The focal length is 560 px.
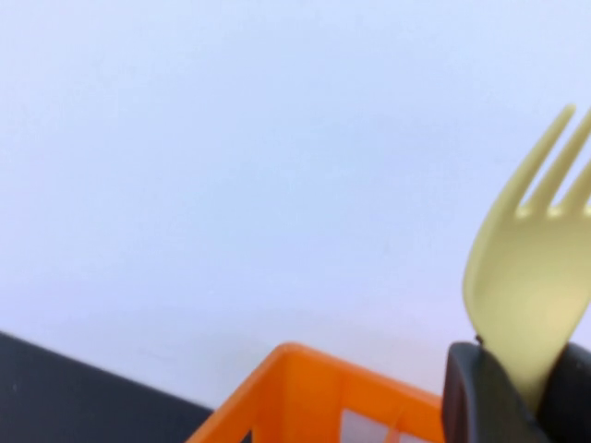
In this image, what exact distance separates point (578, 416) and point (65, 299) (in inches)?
17.40

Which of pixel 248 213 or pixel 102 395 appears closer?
pixel 248 213

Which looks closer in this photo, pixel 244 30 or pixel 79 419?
pixel 244 30

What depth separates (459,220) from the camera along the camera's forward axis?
301mm

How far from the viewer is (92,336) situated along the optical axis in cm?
47.8

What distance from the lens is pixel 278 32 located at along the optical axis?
11.85 inches

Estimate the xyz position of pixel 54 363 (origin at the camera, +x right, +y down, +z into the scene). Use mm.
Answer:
(-216, 117, 512)

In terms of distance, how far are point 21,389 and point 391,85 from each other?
0.402 m

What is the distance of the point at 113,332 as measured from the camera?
0.463 metres

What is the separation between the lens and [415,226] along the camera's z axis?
0.313 metres

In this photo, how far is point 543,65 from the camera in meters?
0.255

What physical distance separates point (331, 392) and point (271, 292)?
0.327 feet

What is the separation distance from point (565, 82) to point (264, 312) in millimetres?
229

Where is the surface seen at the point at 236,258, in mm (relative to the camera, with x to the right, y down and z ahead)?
(-38, 17, 376)

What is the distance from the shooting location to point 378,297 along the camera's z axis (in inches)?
13.47

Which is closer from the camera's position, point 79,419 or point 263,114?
point 263,114

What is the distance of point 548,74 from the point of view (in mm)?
256
